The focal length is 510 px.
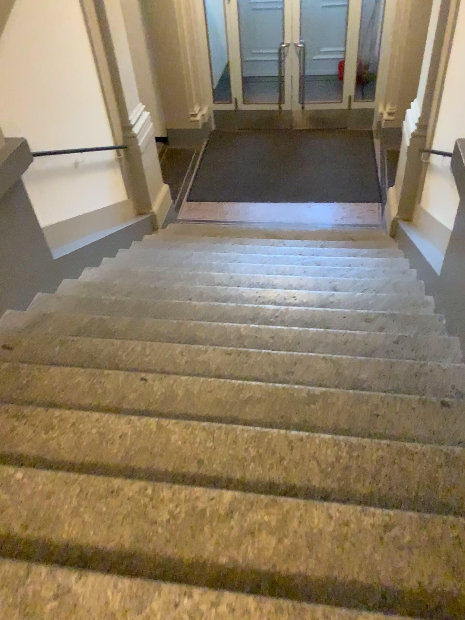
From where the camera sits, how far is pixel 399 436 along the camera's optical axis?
1916mm

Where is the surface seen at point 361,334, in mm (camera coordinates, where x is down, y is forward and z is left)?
(175, 2910, -734)

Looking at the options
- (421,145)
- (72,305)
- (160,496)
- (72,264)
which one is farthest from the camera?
(421,145)

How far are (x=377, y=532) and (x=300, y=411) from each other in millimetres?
703

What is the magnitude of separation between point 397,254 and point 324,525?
3.52 m

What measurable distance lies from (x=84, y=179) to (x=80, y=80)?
0.80 m

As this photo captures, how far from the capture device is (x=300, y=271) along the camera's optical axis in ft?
13.6

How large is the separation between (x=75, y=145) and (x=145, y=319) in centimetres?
199

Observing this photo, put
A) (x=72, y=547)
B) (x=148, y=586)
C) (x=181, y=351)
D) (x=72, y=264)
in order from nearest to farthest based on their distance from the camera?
(x=148, y=586), (x=72, y=547), (x=181, y=351), (x=72, y=264)

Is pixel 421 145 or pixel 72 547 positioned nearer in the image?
pixel 72 547

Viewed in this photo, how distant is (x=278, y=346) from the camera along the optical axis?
2.74 m

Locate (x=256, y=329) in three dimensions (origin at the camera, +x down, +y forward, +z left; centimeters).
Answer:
(15, 295, -15)

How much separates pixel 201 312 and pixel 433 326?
139cm

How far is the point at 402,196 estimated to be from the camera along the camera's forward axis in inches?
189

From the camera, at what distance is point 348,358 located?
102 inches

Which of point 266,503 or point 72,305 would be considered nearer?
point 266,503

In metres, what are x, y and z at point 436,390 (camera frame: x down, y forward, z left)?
(0.38, 2.26, -0.90)

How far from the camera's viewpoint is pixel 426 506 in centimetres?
158

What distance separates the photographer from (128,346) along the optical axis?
2693 millimetres

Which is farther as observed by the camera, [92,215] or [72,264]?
[92,215]

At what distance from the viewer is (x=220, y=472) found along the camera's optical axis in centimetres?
176

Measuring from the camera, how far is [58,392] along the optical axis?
223 cm

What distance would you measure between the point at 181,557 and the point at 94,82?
14.0 feet
